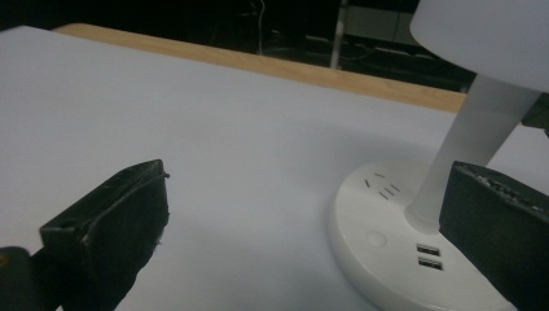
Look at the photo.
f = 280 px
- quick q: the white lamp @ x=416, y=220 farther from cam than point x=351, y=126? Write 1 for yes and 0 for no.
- 0
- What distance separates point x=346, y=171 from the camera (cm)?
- Close to 25.6 cm.
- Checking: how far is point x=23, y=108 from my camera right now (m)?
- Estimated at 0.318 m.
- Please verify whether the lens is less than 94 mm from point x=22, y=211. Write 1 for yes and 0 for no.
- 0
